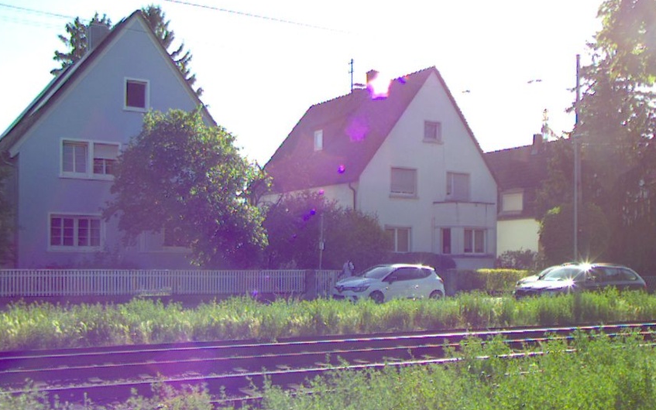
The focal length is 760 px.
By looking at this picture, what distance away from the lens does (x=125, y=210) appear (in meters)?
26.2

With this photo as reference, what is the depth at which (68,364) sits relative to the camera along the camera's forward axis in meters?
9.93

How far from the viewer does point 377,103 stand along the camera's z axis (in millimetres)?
40687

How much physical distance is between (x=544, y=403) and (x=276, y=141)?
4283 centimetres

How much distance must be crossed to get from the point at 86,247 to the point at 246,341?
18649 mm

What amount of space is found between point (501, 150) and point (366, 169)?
2013 cm

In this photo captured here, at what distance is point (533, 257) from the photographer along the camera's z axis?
43232 mm

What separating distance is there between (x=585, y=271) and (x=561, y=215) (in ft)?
40.8

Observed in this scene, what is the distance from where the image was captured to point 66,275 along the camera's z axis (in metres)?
23.3

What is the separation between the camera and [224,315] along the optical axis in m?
14.0

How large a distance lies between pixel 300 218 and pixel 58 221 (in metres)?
11.6

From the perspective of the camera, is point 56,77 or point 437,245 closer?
point 56,77

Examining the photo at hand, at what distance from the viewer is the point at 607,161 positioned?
41057mm

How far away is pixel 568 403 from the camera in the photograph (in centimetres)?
597

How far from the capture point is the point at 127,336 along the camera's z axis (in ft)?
41.3

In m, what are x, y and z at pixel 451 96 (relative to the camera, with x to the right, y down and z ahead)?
(6.35, -5.40, 40.68)

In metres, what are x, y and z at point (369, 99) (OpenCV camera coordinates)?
(2.13, -5.51, 42.18)

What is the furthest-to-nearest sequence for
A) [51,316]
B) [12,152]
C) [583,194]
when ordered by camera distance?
[583,194] > [12,152] > [51,316]

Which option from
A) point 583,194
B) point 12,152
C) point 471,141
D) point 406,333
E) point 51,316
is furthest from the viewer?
point 471,141

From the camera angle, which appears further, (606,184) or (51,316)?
(606,184)

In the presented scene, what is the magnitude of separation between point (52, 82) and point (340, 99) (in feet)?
55.8

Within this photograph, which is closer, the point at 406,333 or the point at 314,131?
the point at 406,333

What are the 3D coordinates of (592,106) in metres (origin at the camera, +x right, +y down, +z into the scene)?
(13.96, -5.00, 41.85)
